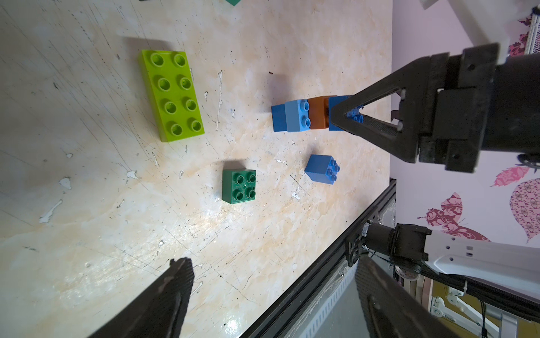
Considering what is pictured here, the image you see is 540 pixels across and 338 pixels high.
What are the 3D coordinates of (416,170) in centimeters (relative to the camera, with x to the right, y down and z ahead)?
(51.0, 2.6, 66.4)

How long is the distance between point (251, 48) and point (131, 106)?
5.55 inches

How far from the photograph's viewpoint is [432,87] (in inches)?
4.85

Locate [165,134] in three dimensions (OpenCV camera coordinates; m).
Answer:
(-0.083, -0.021, 0.147)

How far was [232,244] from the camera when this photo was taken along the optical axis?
0.220 metres

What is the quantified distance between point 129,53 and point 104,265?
15.1 centimetres

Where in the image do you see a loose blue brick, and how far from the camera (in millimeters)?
(321, 169), 290 millimeters

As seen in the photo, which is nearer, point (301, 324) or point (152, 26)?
point (152, 26)

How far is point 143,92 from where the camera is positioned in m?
0.150

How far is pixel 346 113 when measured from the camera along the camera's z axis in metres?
0.181

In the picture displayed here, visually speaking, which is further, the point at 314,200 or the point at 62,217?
the point at 314,200

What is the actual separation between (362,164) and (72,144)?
50.2 cm

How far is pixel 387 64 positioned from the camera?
0.563 m

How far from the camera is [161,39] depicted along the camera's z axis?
156 mm

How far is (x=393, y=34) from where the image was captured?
613mm

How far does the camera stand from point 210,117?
0.191 metres

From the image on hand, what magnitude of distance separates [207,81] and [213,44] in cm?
3.6

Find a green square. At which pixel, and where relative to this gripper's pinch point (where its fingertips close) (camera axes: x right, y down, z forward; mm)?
(239,186), offset (-34, -27, 103)

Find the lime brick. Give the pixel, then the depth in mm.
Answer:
(172, 95), 148 mm

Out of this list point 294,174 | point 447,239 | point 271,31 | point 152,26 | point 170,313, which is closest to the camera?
point 170,313
